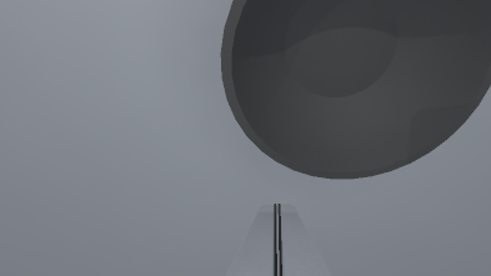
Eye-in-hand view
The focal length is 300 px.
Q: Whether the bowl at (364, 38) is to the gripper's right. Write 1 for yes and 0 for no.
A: 1
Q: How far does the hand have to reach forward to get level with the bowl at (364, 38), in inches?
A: That'd be 1.3in.
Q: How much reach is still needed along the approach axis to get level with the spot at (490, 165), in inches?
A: Looks like 1.4in.
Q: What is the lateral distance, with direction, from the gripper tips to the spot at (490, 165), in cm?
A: Probably 10.4cm right.
